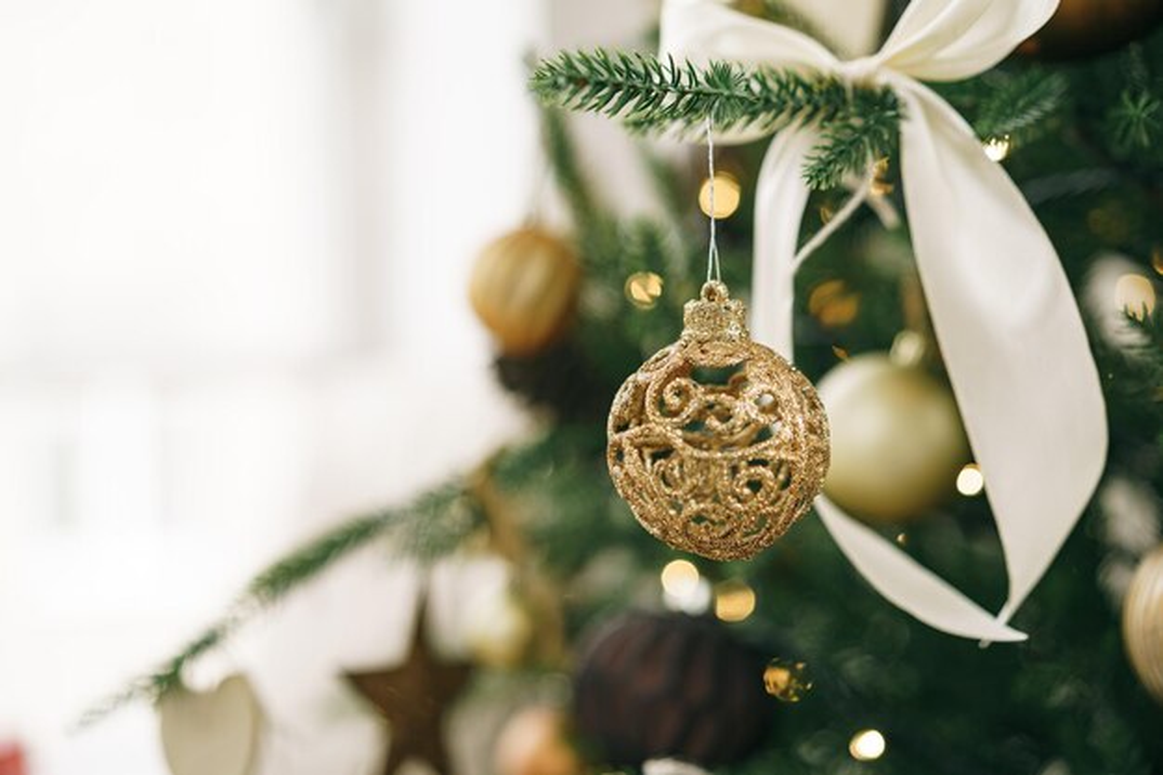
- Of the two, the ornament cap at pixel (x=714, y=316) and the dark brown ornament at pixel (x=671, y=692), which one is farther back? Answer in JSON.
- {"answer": "dark brown ornament"}
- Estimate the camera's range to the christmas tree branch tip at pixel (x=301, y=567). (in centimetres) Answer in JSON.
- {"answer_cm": 74.1}
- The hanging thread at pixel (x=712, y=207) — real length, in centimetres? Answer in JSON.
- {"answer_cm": 4.7}
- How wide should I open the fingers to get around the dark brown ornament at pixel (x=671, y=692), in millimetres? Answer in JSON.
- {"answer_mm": 72}
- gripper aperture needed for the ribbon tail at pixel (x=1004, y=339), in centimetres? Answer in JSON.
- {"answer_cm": 4.0}
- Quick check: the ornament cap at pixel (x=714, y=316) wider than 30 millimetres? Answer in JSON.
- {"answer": false}
